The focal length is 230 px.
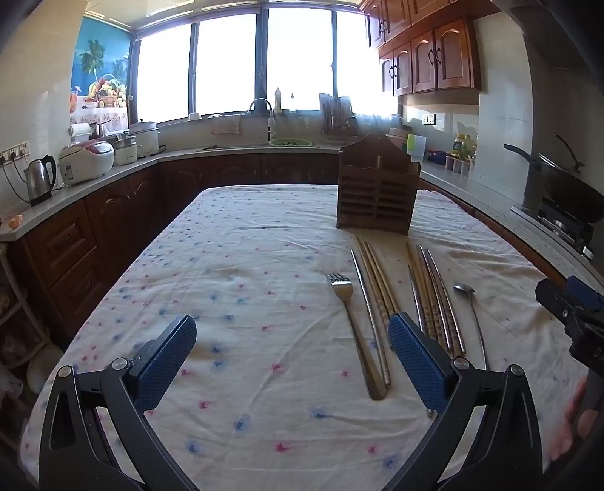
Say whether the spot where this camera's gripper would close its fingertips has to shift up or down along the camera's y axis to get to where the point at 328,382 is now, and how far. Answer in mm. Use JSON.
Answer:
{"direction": "down", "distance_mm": 72}

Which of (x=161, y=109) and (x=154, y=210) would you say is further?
(x=161, y=109)

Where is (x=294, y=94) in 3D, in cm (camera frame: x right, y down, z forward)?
(3.5, -133.3, 171.9)

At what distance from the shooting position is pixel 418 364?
0.241ft

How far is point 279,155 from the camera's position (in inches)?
52.65

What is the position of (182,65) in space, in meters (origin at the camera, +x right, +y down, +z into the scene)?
(-1.024, -1.728, 1.520)

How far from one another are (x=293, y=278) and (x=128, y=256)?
1.18 metres

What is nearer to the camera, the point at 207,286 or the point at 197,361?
the point at 197,361

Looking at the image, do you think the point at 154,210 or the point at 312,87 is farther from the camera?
the point at 312,87

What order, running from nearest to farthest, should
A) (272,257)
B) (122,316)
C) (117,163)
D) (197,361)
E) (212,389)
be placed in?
1. (212,389)
2. (197,361)
3. (122,316)
4. (272,257)
5. (117,163)

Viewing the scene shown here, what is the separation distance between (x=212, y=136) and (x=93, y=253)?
4.518 feet

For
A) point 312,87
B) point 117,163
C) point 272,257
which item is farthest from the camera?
point 312,87

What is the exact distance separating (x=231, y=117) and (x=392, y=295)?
190.8cm

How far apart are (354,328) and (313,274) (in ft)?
0.32

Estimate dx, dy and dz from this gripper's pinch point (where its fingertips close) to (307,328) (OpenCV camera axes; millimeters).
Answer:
(16, 43, 84)

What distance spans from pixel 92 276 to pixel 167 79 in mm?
1958

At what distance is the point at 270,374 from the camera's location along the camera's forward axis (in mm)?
168

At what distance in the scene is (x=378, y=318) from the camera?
223 millimetres

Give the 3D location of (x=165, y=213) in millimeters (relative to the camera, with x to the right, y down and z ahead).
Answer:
(-889, -245, 1479)

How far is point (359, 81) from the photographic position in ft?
5.48

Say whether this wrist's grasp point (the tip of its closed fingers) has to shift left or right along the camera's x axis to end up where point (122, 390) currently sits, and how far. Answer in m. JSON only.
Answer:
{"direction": "left", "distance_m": 0.051}

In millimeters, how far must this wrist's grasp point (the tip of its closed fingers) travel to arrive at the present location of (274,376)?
78

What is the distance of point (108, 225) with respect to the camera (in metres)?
0.88

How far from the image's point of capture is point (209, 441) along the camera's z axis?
11.2cm

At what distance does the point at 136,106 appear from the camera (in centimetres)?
163.5

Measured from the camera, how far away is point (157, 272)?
0.936 ft

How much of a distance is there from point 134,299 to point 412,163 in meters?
0.49
